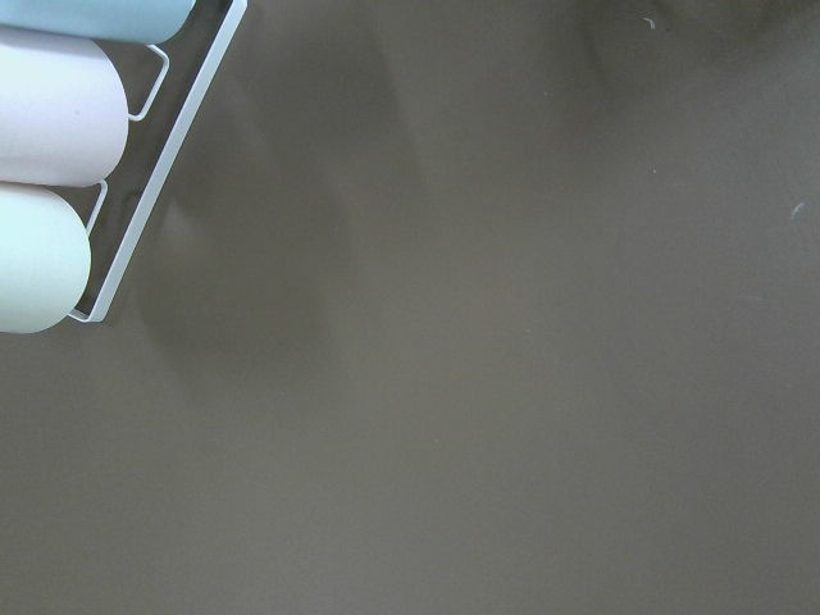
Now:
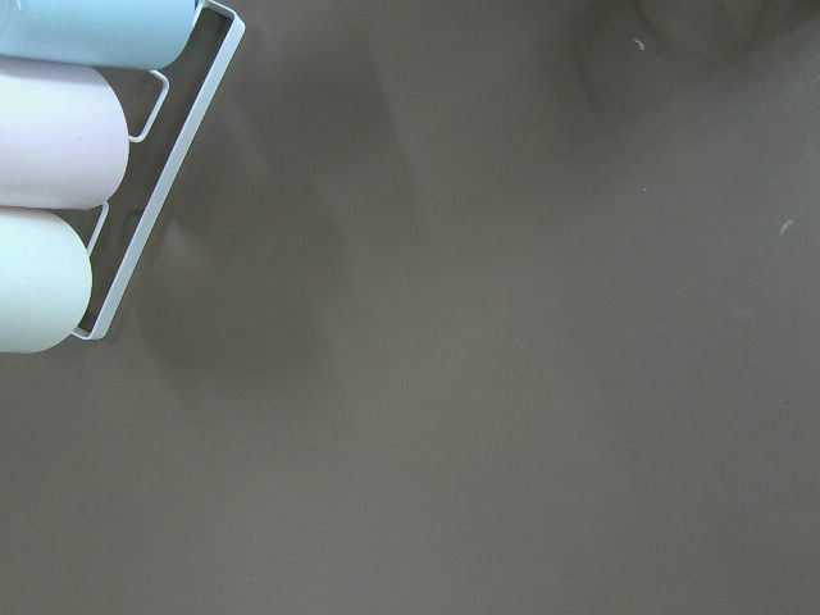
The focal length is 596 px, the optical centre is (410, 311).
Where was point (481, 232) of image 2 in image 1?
[486, 214]
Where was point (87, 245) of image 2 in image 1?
[86, 224]
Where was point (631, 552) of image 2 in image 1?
[636, 538]
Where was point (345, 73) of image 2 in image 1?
[349, 51]
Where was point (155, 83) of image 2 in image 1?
[155, 61]
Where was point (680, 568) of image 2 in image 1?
[686, 554]
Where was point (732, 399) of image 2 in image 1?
[740, 384]
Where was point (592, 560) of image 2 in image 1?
[597, 546]
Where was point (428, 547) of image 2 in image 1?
[432, 533]
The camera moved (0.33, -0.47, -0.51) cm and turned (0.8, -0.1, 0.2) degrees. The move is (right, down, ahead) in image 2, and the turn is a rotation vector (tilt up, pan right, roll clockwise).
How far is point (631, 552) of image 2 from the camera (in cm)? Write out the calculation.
Match in image 1: (636, 538)
Lens distortion: small
Corrected for the turn = (636, 538) rotated by (-0.8, 0.1, -0.2) degrees = (639, 547)
Parallax in x = 639 - 631 = 8 px, too small to triangulate
Depth: about 34.6 cm
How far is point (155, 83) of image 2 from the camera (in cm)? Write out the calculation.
Match in image 1: (155, 61)
Lens distortion: small
Corrected for the turn = (155, 61) rotated by (-0.8, 0.1, -0.2) degrees = (157, 72)
Parallax in y = 72 - 83 = -11 px
Pixels from centre = 72 - 311 = -239 px
Depth = (focal length * move down - pixels from centre * move ahead) / parallax = (596 * (-0.47) - (-239) * (-0.51)) / (-11) = (-280.12 - 121.89) / (-11) = -402.01 / (-11) = 36.5 cm
